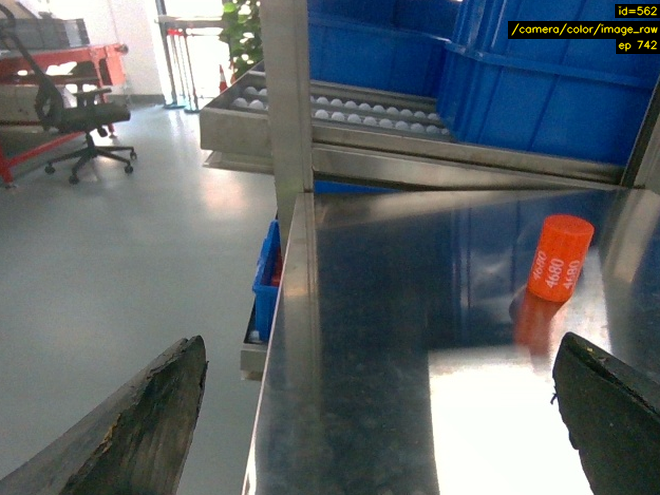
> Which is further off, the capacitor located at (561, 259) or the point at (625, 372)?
capacitor located at (561, 259)
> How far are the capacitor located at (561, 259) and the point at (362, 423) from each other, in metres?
0.267
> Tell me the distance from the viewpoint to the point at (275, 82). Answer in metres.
0.636
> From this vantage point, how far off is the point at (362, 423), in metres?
0.316
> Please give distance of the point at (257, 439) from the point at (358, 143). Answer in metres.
0.557
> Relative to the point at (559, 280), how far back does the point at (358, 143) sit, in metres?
0.312
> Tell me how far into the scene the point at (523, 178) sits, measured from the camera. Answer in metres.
0.737
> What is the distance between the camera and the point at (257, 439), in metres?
0.306
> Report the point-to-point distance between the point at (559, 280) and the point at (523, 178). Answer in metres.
0.355
